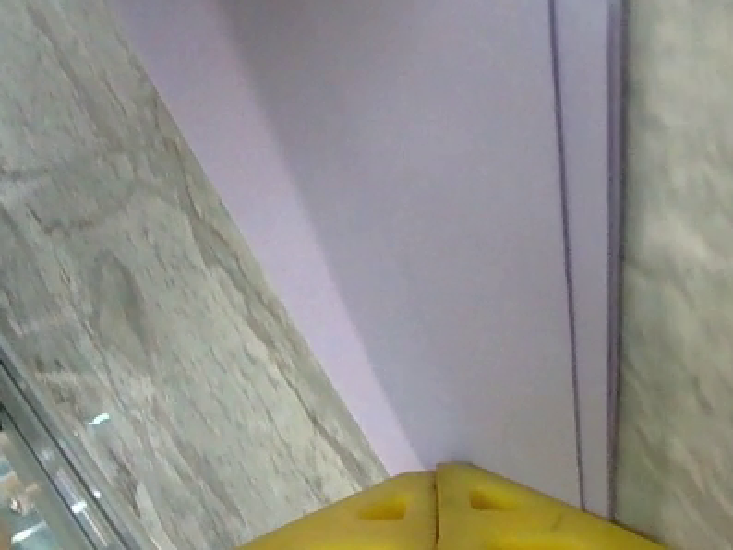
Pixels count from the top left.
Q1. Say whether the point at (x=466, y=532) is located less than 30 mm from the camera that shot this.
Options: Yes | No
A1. No

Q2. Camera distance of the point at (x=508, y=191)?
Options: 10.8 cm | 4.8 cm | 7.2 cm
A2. 7.2 cm

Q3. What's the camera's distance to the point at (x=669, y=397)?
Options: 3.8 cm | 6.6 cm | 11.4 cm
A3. 6.6 cm

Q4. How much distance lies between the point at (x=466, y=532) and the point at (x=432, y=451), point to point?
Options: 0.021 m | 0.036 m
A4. 0.021 m

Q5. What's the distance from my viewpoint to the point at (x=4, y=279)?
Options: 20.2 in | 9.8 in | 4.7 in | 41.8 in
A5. 9.8 in

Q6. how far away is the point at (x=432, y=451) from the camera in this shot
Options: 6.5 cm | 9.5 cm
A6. 9.5 cm

